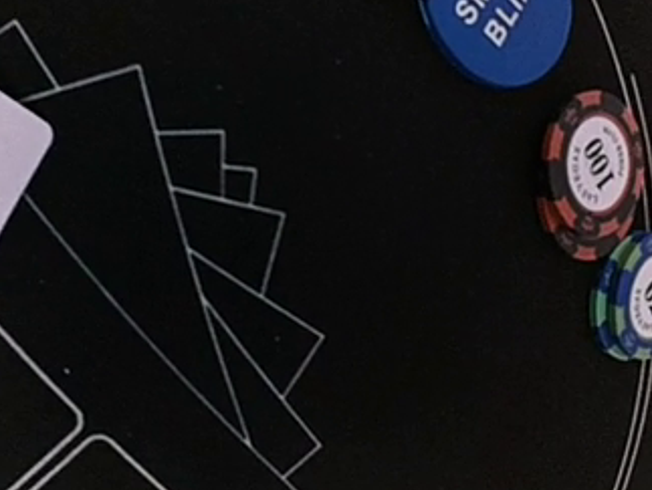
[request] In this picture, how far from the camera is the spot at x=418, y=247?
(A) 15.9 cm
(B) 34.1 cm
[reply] (A) 15.9 cm
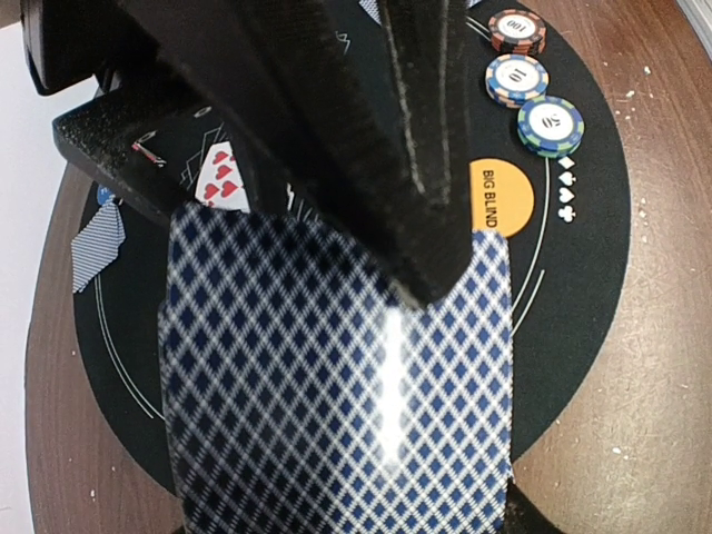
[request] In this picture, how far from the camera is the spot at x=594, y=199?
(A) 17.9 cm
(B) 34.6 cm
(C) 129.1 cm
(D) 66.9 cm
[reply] (A) 17.9 cm
